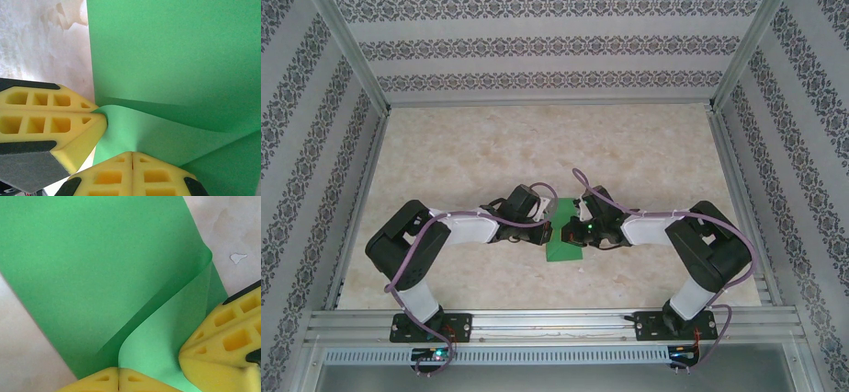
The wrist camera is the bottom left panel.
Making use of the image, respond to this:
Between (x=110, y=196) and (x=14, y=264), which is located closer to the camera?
(x=14, y=264)

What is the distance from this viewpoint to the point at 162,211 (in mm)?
111

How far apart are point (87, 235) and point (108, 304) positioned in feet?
0.102

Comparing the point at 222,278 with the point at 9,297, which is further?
the point at 222,278

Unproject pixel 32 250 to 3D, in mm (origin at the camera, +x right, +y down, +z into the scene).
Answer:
(-38, -17, 79)

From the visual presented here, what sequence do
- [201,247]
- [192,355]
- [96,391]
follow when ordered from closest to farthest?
[96,391]
[192,355]
[201,247]

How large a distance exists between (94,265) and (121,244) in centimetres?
1.7

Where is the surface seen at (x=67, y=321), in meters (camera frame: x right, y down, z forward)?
(-0.026, 0.011, 0.085)

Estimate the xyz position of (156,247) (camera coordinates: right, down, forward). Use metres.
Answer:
(0.013, -0.023, 0.108)

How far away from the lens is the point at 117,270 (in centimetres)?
9.7

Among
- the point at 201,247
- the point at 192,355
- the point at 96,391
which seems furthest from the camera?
the point at 201,247

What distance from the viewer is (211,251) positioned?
0.420 feet

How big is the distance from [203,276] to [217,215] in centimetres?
4.1

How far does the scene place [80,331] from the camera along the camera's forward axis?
87 mm

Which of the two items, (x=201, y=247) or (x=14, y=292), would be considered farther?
(x=201, y=247)

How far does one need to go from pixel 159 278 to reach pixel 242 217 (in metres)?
0.081

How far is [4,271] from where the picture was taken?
7.4 cm

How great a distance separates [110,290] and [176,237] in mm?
48

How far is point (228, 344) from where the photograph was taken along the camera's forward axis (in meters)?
0.089

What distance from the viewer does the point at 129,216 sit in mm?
101

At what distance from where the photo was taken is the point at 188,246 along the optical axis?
11.9cm

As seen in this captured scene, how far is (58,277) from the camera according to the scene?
0.084 meters
